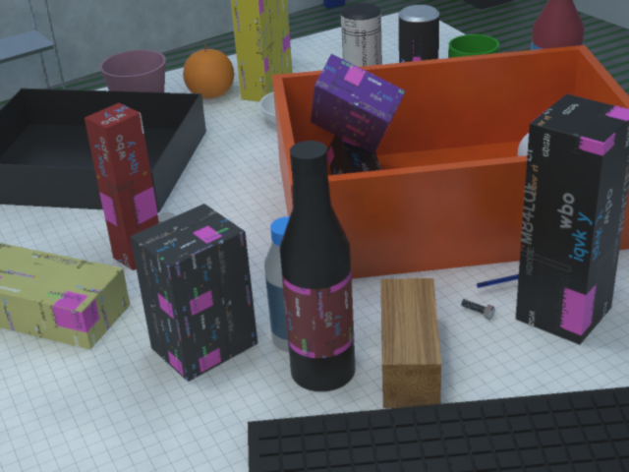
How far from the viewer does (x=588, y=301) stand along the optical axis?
2.954ft

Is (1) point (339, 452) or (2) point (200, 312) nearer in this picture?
(1) point (339, 452)

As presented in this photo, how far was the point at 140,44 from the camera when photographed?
362.8 cm

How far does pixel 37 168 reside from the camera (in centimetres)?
115.6

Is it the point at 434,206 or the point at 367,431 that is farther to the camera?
the point at 434,206

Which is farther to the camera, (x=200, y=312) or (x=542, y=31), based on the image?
(x=542, y=31)

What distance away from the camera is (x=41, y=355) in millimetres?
954

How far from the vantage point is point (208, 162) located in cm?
125.3

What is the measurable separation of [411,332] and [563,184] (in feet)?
0.603

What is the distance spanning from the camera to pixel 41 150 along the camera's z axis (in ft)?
4.260

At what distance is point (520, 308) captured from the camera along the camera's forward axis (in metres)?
0.948

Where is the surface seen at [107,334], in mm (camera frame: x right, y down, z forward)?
(-204, 97, 975)

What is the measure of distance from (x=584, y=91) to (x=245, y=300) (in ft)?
1.724

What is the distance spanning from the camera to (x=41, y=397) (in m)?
0.904

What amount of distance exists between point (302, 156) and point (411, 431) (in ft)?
0.802

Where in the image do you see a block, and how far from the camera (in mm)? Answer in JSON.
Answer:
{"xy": [410, 343], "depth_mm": 861}

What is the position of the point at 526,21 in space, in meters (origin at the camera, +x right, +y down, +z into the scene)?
(0.802, -0.814, 3.752)

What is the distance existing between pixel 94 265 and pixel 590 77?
0.607m
